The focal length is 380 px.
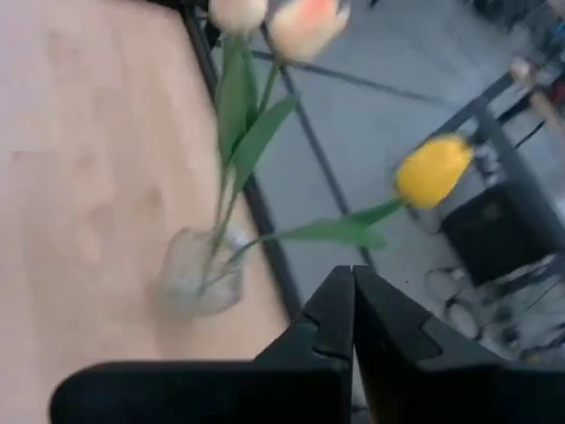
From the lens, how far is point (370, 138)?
2.44 metres

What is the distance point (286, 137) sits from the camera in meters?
2.02

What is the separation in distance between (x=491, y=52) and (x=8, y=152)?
6.01 metres

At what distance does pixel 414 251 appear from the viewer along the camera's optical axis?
214.1 cm

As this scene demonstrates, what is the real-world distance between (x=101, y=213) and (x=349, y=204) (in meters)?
1.67

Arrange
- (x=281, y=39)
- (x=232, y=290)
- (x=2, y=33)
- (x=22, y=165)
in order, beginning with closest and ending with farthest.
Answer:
(x=281, y=39) < (x=232, y=290) < (x=22, y=165) < (x=2, y=33)

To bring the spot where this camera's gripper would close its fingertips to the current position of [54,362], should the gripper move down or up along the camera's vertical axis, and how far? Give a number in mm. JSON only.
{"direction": "down", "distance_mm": 111}

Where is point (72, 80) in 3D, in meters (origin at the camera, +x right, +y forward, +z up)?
(-0.259, 0.491, 0.163)

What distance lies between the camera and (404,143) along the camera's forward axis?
8.727 feet

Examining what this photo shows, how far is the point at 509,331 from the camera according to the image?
7.345 ft

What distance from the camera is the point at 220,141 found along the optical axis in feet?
0.87

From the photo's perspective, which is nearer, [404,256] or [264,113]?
[264,113]

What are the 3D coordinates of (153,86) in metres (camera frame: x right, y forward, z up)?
(-0.181, 0.555, 0.178)

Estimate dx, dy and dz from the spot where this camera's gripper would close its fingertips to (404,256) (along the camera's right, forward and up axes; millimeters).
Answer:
(660, 1958, -226)

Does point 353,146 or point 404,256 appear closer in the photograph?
point 404,256

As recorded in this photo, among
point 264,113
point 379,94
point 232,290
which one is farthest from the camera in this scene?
point 379,94

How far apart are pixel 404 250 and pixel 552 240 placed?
0.80 meters

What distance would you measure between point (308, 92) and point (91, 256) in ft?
6.90

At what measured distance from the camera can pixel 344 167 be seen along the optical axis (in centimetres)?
214.2

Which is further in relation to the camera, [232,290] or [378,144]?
[378,144]

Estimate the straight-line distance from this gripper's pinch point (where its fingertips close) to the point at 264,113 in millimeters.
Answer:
174

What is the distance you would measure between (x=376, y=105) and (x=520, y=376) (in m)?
2.86

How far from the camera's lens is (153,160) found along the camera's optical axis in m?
0.49

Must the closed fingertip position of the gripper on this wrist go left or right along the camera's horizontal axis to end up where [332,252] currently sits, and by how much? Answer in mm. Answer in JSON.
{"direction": "right", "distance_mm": 219}

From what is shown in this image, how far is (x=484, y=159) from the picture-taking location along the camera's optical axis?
2563 millimetres

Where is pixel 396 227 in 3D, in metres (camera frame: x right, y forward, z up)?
(0.660, 2.155, -0.092)

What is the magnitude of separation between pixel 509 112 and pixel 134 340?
295.5 cm
